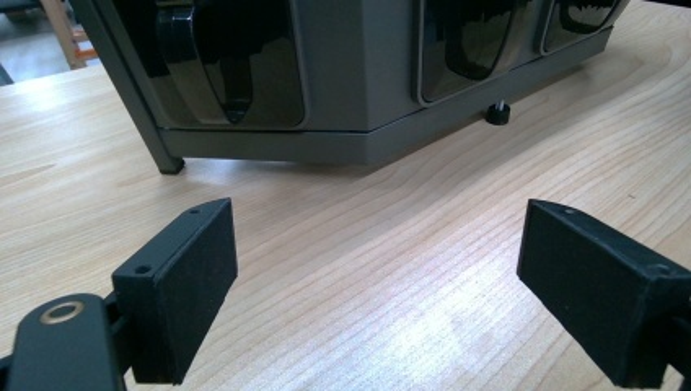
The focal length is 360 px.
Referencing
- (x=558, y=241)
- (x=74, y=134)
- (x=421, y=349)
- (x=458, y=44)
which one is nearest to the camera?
(x=558, y=241)

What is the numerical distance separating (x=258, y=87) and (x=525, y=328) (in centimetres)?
14.3

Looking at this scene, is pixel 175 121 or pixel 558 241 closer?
pixel 558 241

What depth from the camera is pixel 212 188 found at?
0.195m

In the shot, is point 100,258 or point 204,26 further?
point 100,258

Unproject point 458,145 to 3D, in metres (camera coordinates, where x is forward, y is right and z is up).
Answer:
(0.213, 0.068, 0.030)

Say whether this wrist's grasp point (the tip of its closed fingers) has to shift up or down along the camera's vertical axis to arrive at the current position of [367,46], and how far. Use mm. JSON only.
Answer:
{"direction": "up", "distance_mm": 68}

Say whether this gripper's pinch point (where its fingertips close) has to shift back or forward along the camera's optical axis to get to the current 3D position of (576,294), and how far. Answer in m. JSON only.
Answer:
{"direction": "back", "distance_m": 0.039}

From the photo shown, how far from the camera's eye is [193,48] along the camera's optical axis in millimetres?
126

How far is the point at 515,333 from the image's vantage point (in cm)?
12.5

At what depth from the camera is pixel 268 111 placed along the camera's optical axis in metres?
0.162

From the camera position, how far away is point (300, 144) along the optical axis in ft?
0.574

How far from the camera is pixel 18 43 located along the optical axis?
242.3cm

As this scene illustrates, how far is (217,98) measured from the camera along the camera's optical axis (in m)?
0.142

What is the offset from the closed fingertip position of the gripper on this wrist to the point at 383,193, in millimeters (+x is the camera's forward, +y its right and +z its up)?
(71, 10, 9)

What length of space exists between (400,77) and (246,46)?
0.221 ft

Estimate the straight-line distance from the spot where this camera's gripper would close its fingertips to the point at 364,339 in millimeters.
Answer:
46

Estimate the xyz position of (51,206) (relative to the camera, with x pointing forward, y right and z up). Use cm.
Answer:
(19.0, -15.9, -0.6)

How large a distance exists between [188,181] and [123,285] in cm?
14.7

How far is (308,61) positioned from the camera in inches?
5.86

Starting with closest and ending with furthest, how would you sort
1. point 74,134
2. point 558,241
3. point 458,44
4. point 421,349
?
point 558,241 < point 421,349 < point 458,44 < point 74,134

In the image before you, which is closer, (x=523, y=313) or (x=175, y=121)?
(x=523, y=313)

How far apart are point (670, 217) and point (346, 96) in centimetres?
15.9

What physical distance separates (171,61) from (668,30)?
0.449 meters

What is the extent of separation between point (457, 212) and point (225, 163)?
0.134m

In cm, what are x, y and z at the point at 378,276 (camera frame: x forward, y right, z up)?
(14.6, 1.4, -3.3)

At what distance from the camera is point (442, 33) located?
15.6 centimetres
